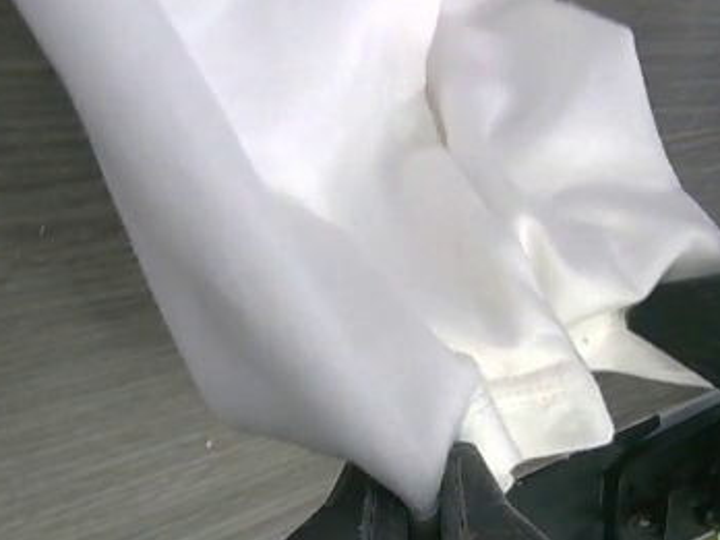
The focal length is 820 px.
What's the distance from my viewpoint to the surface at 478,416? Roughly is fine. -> about 6 inches
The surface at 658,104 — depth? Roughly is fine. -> about 13 inches
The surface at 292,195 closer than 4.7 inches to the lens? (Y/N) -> N
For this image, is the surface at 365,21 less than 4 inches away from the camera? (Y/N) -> N
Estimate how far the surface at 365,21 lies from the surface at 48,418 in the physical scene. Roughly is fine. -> about 5 inches
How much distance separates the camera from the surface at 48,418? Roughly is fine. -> about 8 inches
